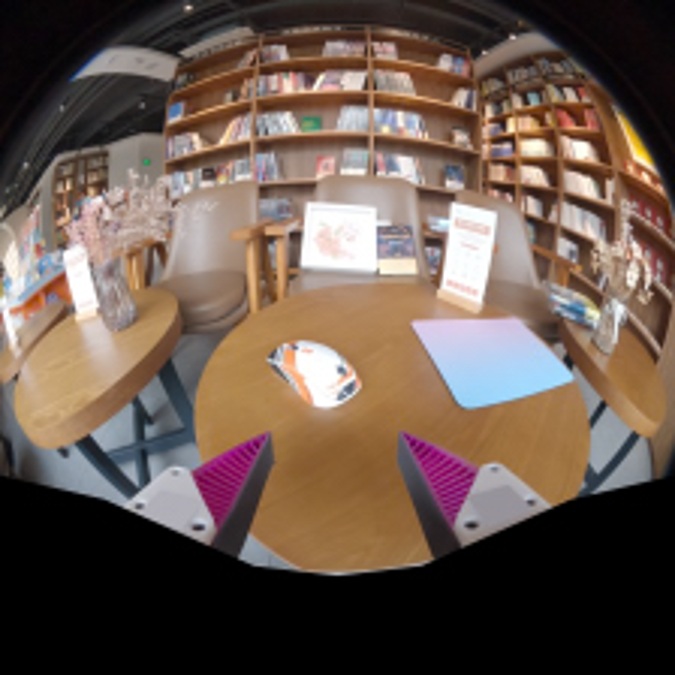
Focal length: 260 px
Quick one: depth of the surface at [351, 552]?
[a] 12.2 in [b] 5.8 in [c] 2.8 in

[b]

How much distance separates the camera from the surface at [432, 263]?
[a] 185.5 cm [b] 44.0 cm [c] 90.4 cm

[a]

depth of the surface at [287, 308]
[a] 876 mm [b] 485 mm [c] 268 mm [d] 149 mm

[b]

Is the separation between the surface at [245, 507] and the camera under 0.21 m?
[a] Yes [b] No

[a]

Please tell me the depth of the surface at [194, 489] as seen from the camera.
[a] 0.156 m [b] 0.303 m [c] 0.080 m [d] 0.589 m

[c]

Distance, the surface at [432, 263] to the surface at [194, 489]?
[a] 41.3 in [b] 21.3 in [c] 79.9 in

[c]

